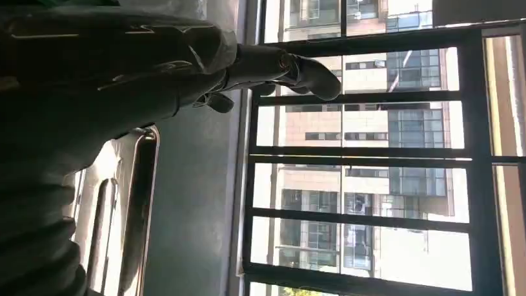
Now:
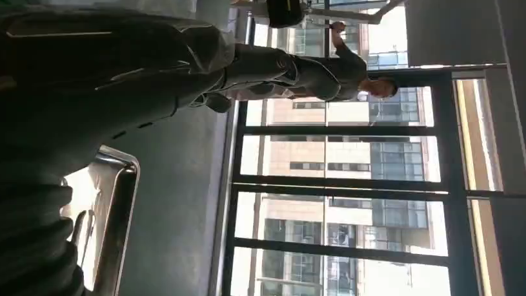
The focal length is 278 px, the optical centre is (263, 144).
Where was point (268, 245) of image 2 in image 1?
[285, 215]
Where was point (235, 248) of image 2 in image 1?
[254, 218]
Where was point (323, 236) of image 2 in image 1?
[339, 205]
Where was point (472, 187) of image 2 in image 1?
[498, 153]
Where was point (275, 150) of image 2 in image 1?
[291, 121]
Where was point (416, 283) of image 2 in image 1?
[432, 249]
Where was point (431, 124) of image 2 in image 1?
[455, 88]
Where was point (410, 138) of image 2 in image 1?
[430, 105]
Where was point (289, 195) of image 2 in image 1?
[305, 165]
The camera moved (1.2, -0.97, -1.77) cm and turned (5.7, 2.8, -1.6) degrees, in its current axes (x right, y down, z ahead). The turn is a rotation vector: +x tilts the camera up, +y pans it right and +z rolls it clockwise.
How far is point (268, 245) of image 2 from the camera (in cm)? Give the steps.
Match in image 1: (285, 215)
Lens distortion: small
Without the rotation = (285, 215) rotated by (-5.7, -2.8, 1.6) degrees = (269, 246)
Shift in x = 269 - 268 = 1 px, too small to triangulate
Estimated depth ≈ 197.4 cm
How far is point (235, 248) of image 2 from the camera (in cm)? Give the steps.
Match in image 1: (254, 218)
Lens distortion: small
Without the rotation = (254, 218) rotated by (-5.7, -2.8, 1.6) degrees = (237, 248)
Shift in x = 237 - 235 = 2 px, too small to triangulate
Estimated depth ≈ 204.0 cm
